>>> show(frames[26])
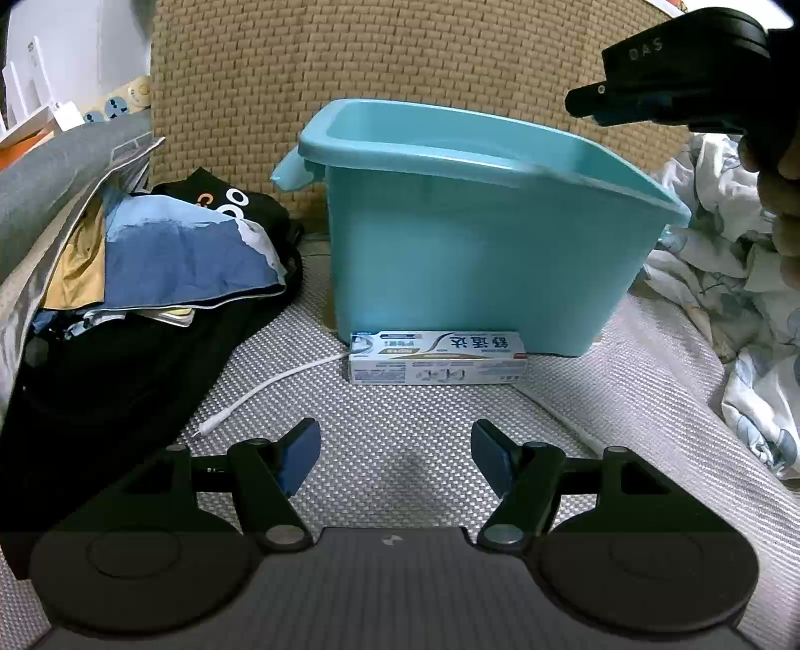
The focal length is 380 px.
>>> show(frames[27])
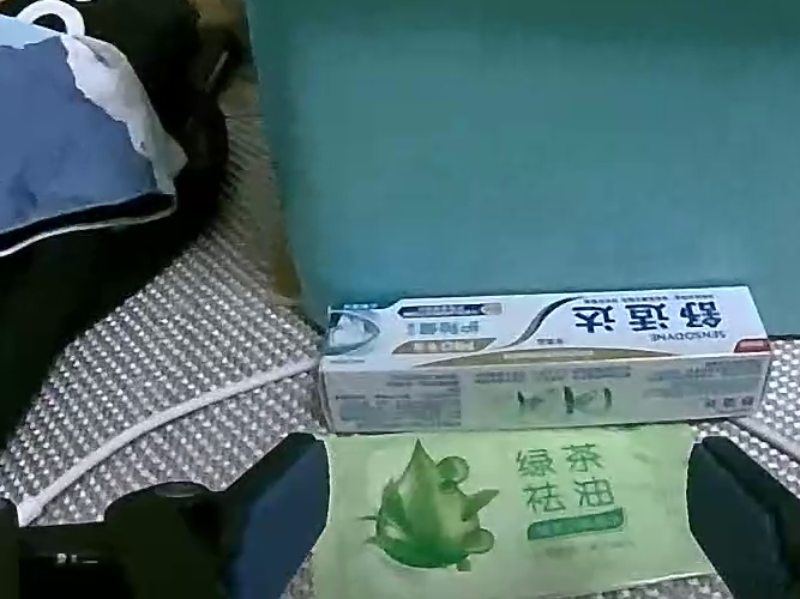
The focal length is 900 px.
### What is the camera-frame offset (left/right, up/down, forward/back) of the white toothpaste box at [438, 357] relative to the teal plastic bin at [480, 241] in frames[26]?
21 millimetres to the left, 69 millimetres down, 33 millimetres forward

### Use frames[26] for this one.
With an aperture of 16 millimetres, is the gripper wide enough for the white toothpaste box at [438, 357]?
No

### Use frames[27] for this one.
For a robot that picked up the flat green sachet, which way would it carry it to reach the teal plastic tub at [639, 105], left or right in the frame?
Right

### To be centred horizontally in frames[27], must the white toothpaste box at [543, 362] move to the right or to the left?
Left

